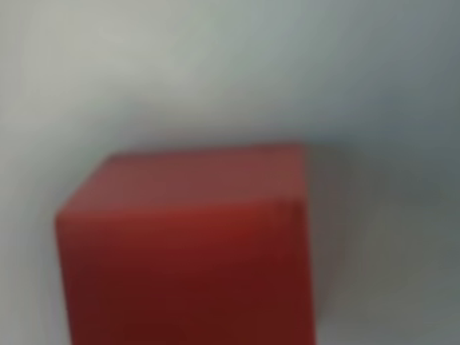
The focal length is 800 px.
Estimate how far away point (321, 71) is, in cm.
16.1
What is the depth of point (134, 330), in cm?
13.1
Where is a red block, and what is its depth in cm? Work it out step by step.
Pixel: (185, 244)
Endpoints: (67, 301), (310, 285)
Span in the image = √((310 − 67)² + (301 − 285)²) = 244 px
Real span ≈ 3.9 cm
Distance = focal length × real span ÷ span in the image = 800 × 3.9 ÷ 244 = 12.8 cm
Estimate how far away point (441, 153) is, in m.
0.16
